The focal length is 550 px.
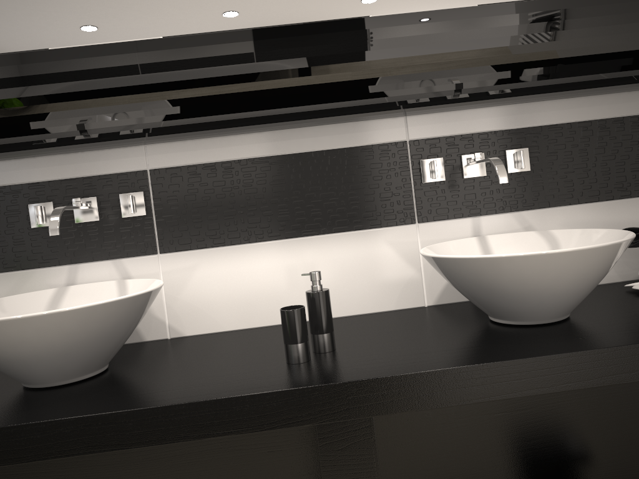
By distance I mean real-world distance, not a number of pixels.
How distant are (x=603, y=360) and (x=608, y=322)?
0.23m

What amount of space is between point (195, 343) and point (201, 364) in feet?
0.83

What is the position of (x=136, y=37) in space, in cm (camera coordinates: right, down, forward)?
(-50, -51, 153)

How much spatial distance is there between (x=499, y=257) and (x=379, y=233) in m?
0.58

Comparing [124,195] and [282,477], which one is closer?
[282,477]

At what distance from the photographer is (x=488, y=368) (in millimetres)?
1193

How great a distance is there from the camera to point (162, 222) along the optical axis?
5.92 feet

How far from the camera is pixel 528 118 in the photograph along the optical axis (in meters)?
1.85

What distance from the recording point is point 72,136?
5.39ft

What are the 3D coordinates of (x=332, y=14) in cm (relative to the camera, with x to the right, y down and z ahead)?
(4, -58, 155)

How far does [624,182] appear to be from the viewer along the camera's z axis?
1.87m

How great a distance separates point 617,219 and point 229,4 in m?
1.44

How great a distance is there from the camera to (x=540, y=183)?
1.86 metres

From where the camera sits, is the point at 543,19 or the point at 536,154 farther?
the point at 536,154

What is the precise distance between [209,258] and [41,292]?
0.52m

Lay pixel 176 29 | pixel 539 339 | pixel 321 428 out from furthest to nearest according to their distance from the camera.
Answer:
pixel 176 29 → pixel 539 339 → pixel 321 428

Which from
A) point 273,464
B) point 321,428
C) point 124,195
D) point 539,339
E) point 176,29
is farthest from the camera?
point 124,195

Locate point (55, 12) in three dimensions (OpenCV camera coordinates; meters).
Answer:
(-0.72, -0.57, 1.52)

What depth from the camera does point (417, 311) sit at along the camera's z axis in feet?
5.87

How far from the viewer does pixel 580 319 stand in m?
1.46

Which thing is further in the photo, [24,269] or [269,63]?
[24,269]

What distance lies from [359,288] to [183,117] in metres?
0.78

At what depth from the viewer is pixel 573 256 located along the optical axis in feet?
4.18
